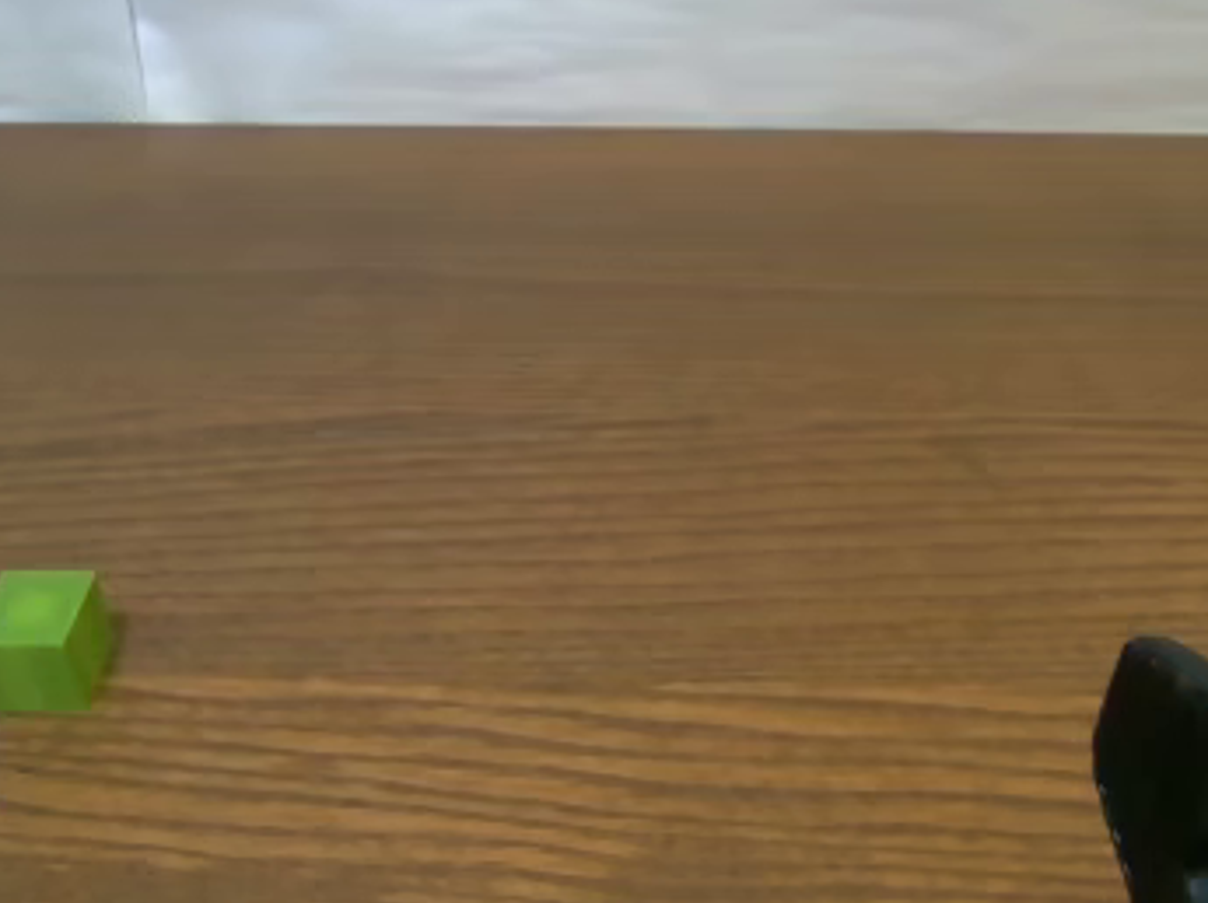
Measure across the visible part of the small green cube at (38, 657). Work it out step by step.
Physical span ≈ 3.5 cm
Endpoints: (38, 572), (38, 708)
Span in the image = 708 - 572 = 136 px
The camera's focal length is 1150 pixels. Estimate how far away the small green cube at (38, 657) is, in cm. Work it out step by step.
Depth = focal length * physical span / span in the image = 1150 * 3.5 / 136 = 29.6 cm
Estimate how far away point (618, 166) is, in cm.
59.1
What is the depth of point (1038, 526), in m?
0.362
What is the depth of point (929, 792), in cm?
28.1
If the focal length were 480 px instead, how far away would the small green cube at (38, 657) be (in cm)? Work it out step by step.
Depth = focal length * physical span / span in the image = 480 * 3.5 / 136 = 12.4 cm
